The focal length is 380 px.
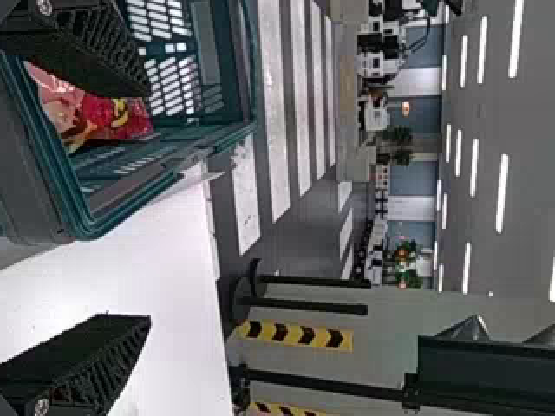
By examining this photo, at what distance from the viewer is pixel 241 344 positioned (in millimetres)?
2715

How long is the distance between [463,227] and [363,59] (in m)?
4.62

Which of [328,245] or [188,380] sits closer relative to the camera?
[188,380]

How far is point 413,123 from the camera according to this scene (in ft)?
44.50

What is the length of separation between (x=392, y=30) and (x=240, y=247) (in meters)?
8.24

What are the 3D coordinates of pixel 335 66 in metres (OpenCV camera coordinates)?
(0.974, -2.364, 6.222)

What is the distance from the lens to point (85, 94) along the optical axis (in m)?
0.33

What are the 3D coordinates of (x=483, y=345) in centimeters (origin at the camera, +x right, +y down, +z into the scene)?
(86.9, 58.4, 155.0)

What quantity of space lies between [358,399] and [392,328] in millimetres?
533

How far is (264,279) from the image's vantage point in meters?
2.98

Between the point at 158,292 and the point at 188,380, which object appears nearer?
the point at 158,292

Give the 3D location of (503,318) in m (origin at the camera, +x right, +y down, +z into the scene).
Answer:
(1.563, 0.761, 2.524)

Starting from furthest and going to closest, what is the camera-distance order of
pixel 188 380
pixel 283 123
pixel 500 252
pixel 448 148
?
1. pixel 448 148
2. pixel 500 252
3. pixel 283 123
4. pixel 188 380

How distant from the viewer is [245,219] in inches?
108.77

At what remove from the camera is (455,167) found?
1038.0 centimetres

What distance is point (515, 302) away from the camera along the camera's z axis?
270.7 centimetres

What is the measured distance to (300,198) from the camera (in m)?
4.28

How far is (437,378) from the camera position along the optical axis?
5.148 ft

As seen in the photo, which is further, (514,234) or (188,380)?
(514,234)

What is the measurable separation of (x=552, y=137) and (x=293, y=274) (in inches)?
125.32

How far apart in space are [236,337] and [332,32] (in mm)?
4973

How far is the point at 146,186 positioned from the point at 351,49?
769.4cm

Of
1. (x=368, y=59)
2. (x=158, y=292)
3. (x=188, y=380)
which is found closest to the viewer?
(x=158, y=292)
